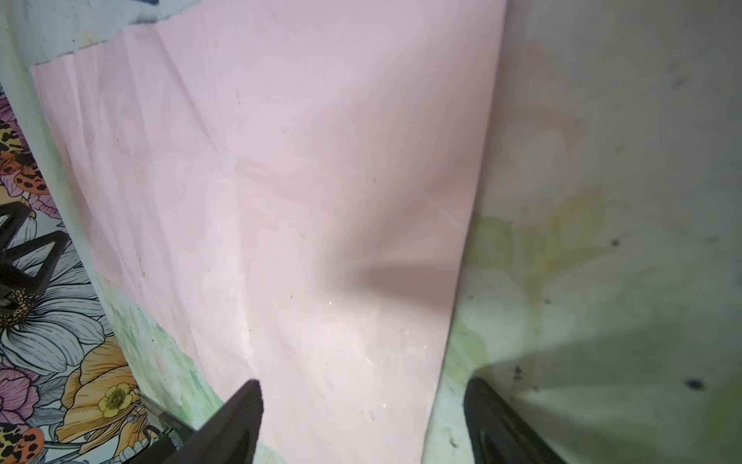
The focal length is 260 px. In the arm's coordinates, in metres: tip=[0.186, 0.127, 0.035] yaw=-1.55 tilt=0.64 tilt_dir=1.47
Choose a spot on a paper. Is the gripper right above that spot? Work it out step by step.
Paper: at (300, 181)
Going straight down, the gripper lands at: (395, 350)
Error right in the image ≈ -0.049 m
Error up in the image ≈ 0.064 m
Image right, in the arm's axes = (cos(yaw), sin(yaw)) = (cos(-1.55), sin(-1.55)) = (0.021, -1.000)
Image up, in the arm's axes = (-sin(yaw), cos(yaw)) = (1.000, 0.021)
Move = error right * image right + error up * image up = -0.049 * (0.021, -1.000) + 0.064 * (1.000, 0.021) = (0.063, 0.050) m
New position = tip + move = (0.186, 0.127) + (0.063, 0.050) = (0.249, 0.177) m
Distance to move = sqrt(0.063^2 + 0.050^2) = 0.080 m
Lined up (within 0.02 m)? 0.080 >= 0.02, so no
